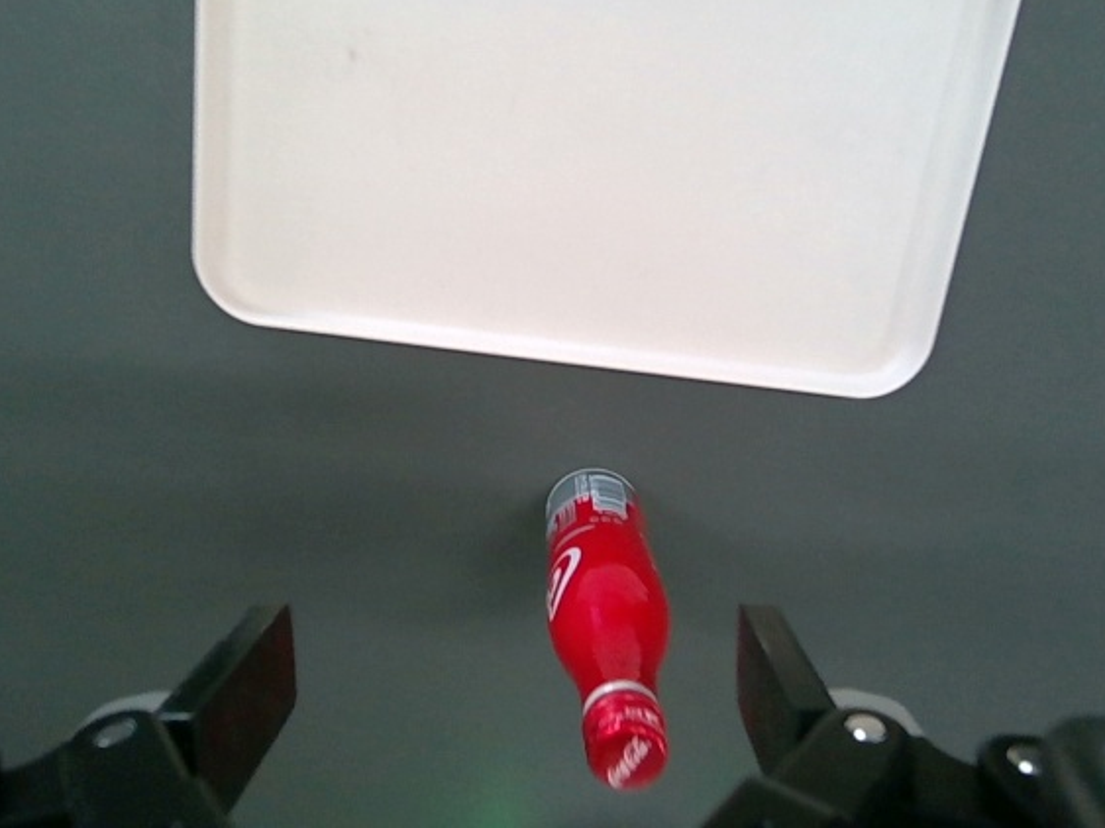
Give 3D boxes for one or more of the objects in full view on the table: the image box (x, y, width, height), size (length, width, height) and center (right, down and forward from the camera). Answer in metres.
- red bottle: [548, 469, 121, 320], [0.047, 0.041, 0.181], [0.023, 0.074, 0.339] m

